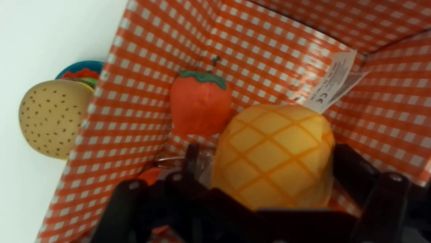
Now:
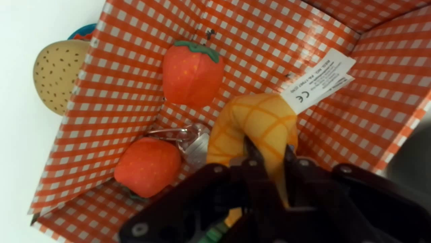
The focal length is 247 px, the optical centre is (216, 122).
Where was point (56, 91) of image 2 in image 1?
[40, 131]
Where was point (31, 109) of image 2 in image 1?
[17, 141]
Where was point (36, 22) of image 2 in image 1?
[29, 57]
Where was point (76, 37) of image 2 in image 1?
[65, 75]
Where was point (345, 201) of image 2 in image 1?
on the gripper
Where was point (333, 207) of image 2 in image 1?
on the gripper
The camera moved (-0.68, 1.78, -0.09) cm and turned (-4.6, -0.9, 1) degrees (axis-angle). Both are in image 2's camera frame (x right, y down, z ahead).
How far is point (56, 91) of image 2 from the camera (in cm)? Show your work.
Same point in image 1: (40, 131)
Lens distortion: small
With the camera's turn undone = (40, 131) rotated by (4.6, 0.9, -1) degrees = (46, 114)
Shift in y = 114 - 91 = 23 px
Pixels from centre = 114 - 122 = -8 px
Depth = (focal length · move down - pixels from centre · move ahead) / shift = (247 · 1.78 - (-8) · (-0.09)) / 23 = (439.66 - 0.72) / 23 = 438.94 / 23 = 19.1 cm
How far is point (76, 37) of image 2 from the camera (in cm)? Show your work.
Same point in image 1: (65, 75)
Lens distortion: small
With the camera's turn undone = (65, 75) rotated by (4.6, 0.9, -1) degrees = (67, 57)
Shift in y = 57 - 37 = 20 px
Pixels from centre = 57 - 122 = -65 px
Depth = (focal length · move down - pixels from centre · move ahead) / shift = (247 · 1.78 - (-65) · (-0.09)) / 20 = (439.66 - 5.85) / 20 = 433.81 / 20 = 21.7 cm
